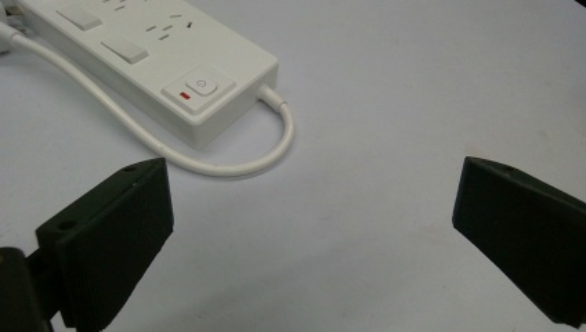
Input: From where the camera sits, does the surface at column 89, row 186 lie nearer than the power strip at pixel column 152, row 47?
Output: Yes
